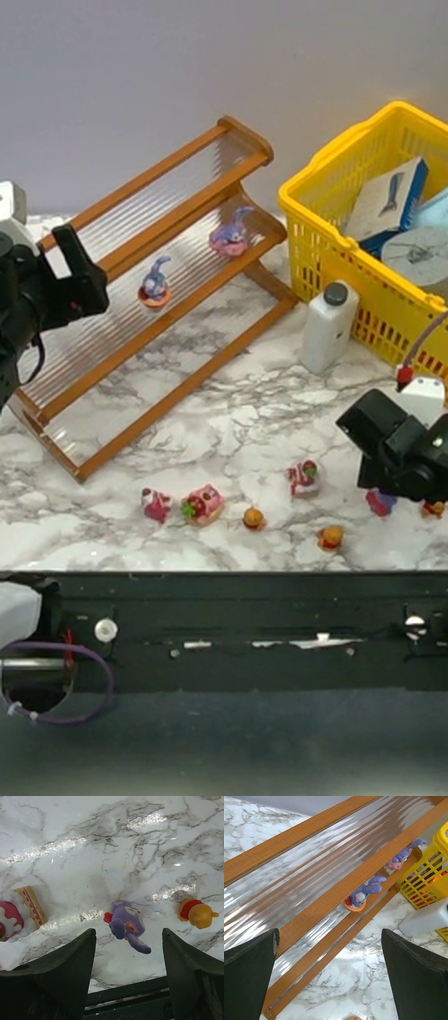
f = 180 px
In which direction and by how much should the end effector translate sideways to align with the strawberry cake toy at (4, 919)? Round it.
4 inches left.
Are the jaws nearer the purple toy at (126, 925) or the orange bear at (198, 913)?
The purple toy.
